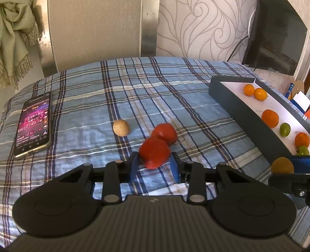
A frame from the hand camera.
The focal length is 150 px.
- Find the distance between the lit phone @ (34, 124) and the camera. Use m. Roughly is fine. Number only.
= 0.18
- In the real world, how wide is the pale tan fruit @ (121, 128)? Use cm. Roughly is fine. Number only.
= 2
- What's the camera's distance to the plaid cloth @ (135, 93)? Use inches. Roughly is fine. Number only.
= 11
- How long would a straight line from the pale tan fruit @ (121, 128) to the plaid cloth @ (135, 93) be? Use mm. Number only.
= 109
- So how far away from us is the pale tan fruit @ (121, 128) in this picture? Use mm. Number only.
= 187
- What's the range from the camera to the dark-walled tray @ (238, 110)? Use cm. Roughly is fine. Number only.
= 22
